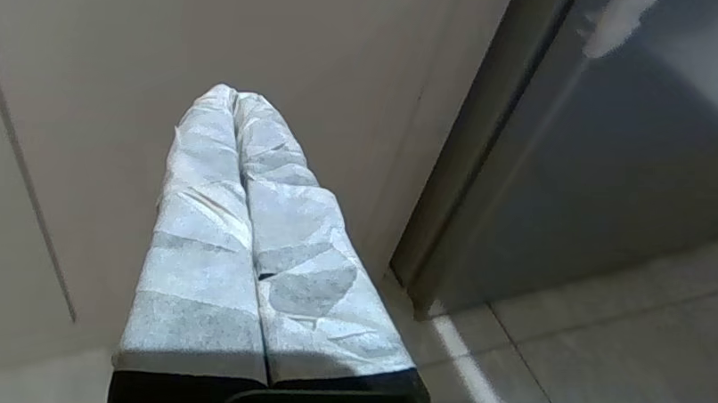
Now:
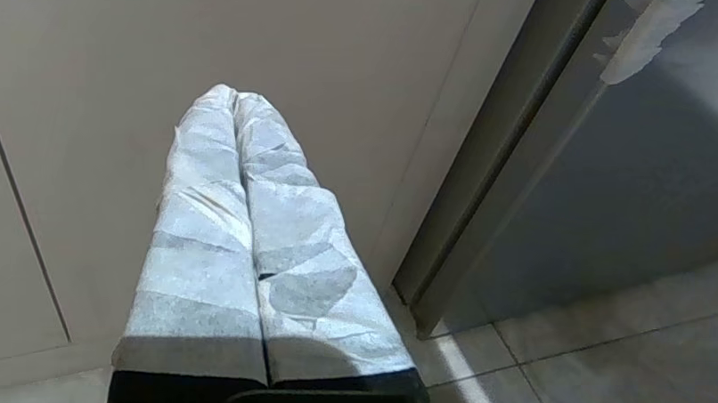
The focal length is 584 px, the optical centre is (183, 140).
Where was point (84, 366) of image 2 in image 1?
[89, 346]
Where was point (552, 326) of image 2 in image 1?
[547, 307]
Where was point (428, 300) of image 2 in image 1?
[425, 281]
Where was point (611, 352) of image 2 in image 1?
[605, 332]
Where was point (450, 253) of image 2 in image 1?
[445, 233]
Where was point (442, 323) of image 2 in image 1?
[438, 303]
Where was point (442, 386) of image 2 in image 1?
[438, 365]
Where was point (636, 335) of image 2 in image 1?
[629, 315]
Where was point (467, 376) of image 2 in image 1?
[463, 354]
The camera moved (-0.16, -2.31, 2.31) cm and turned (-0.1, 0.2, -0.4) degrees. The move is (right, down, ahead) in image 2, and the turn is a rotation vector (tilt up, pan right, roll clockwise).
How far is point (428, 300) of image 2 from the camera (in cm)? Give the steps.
Match in image 1: (425, 281)
Lens distortion: small
Corrected for the turn = (425, 281) rotated by (0.1, -0.2, 0.4) degrees = (422, 281)
Shift in y = 281 - 300 = -19 px
Pixels from centre = 281 - 140 = 141 px
Depth = (focal length * move down - pixels from centre * move ahead) / shift = (584 * (-2.31) - 141 * 2.31) / (-19) = (-1349.04 - 325.71) / (-19) = -1674.75 / (-19) = 88.1 cm
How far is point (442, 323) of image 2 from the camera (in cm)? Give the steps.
Match in image 1: (438, 303)
Lens distortion: small
Corrected for the turn = (438, 303) rotated by (0.1, -0.2, 0.4) degrees = (434, 303)
Shift in y = 303 - 323 = -20 px
Pixels from centre = 303 - 140 = 163 px
Depth = (focal length * move down - pixels from centre * move ahead) / shift = (584 * (-2.31) - 163 * 2.31) / (-20) = (-1349.04 - 376.53) / (-20) = -1725.57 / (-20) = 86.3 cm
